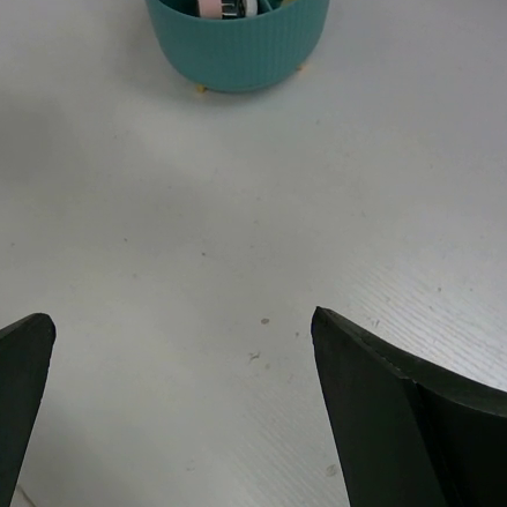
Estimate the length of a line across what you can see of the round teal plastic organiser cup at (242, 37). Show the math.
Real span ≈ 13.2 cm
Edges: (157, 37), (319, 37)
Span in pixels = 319 - 157 = 162 px
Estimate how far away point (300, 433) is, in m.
0.306
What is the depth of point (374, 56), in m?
0.391
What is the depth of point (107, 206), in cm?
38.0
